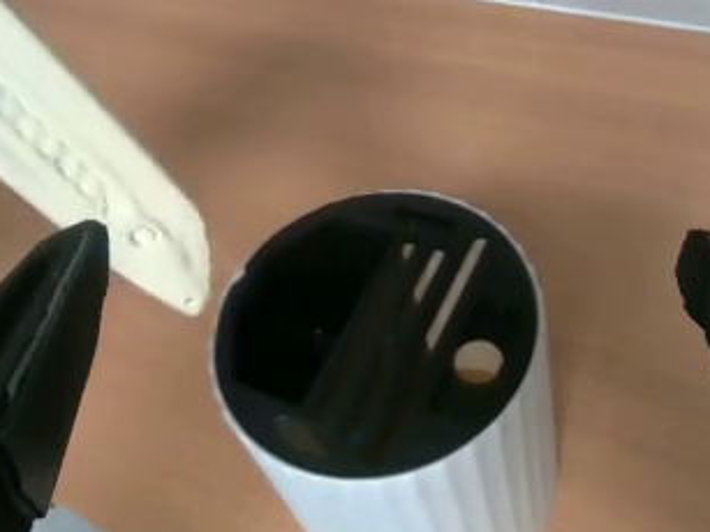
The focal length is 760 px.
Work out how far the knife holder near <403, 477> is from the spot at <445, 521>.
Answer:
0.055 meters
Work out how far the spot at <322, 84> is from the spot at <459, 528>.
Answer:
0.533 meters
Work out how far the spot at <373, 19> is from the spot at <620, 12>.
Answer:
0.258 meters
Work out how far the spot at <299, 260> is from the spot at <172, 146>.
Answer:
0.455 meters
